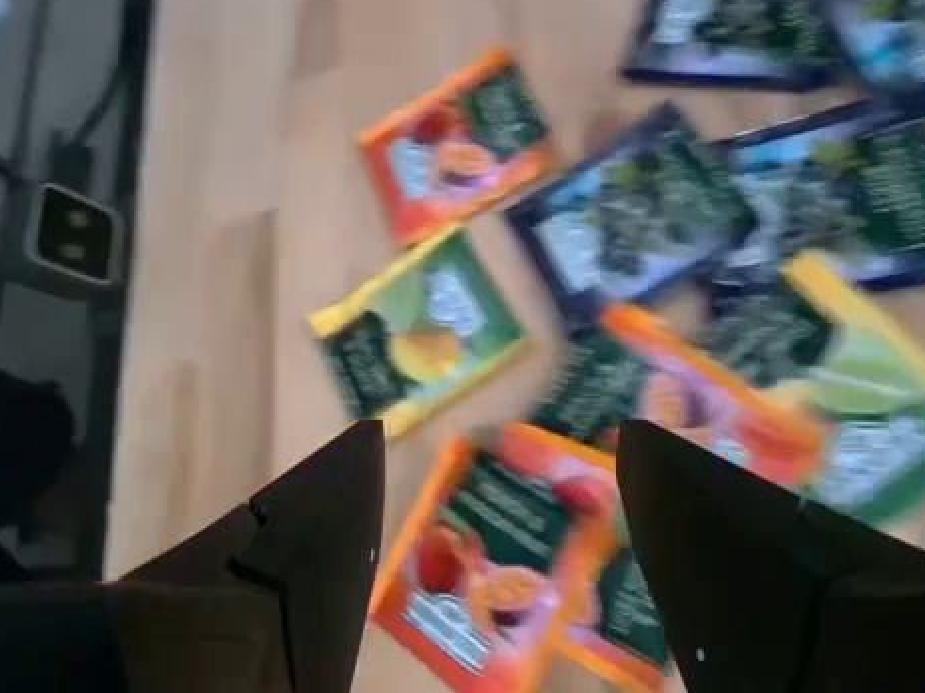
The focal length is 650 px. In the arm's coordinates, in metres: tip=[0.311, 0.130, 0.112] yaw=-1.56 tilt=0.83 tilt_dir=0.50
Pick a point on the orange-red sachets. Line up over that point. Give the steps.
Orange-red sachets: pixel (490, 555)
Spot straight below the gripper: (652, 504)
Gap right in the image ≈ -0.053 m
Gap up in the image ≈ -0.015 m
Image right, in the arm's axes = (cos(yaw), sin(yaw)) = (cos(-1.56), sin(-1.56)) = (0.011, -1.000)
Image up, in the arm's axes = (-sin(yaw), cos(yaw)) = (1.000, 0.011)
Move = gap right × image right + gap up × image up = -0.053 × (0.011, -1.000) + (-0.015) × (1.000, 0.011) = (-0.016, 0.053) m
Target = tip + move = (0.311, 0.130) + (-0.016, 0.053) = (0.295, 0.183) m
Distance to move = √((-0.016)² + 0.053²) = 0.055 m
Lined up before moving (within 0.02 m)? 0.055 ≥ 0.02, so no
